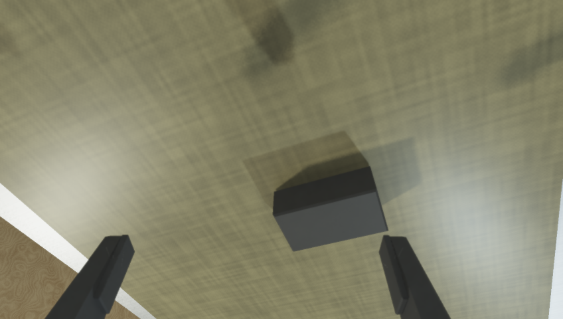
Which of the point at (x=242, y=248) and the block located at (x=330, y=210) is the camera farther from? The point at (x=242, y=248)
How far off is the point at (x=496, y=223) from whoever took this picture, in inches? 7.8 in
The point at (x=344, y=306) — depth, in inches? 9.9 in
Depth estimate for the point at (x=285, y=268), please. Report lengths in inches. 8.9 in
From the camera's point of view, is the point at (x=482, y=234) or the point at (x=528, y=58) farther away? The point at (x=482, y=234)
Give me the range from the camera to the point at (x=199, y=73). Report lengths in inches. 5.8 in
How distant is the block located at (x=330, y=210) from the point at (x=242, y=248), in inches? 2.9 in
